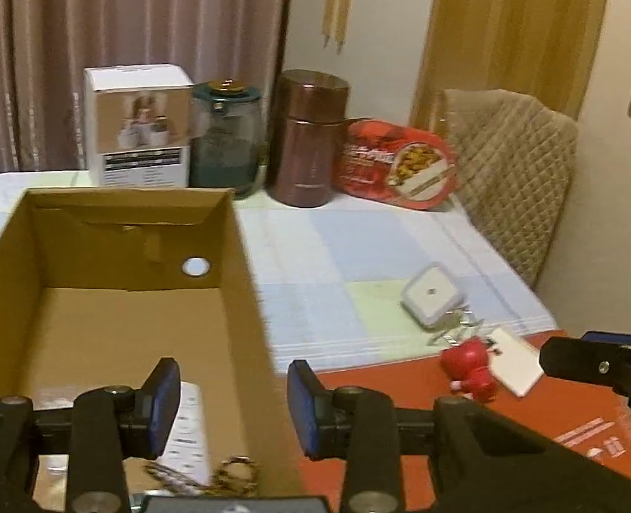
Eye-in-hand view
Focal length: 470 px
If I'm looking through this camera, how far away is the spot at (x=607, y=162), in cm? about 94.8 cm
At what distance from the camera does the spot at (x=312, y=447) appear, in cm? about 10.5 cm
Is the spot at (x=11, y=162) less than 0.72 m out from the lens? nope
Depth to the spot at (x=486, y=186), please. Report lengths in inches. about 35.6 in
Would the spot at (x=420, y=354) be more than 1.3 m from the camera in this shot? nope
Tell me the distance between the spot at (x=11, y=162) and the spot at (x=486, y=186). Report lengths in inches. about 57.4 in
